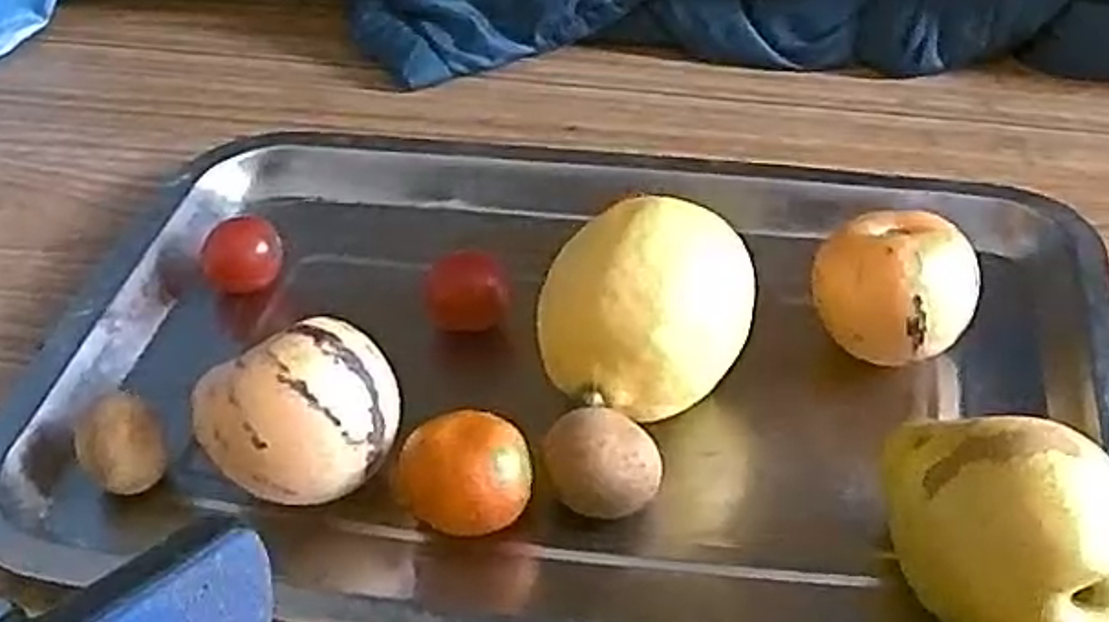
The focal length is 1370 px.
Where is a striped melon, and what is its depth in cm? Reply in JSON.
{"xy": [295, 408], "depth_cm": 32.8}
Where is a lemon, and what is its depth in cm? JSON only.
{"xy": [645, 306], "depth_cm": 35.3}
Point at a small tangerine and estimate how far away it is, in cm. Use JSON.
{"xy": [463, 474], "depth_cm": 33.5}
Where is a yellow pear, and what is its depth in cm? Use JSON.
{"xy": [1011, 535], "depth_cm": 30.7}
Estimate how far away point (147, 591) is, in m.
0.097
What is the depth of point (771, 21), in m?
0.544
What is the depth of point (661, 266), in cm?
36.0
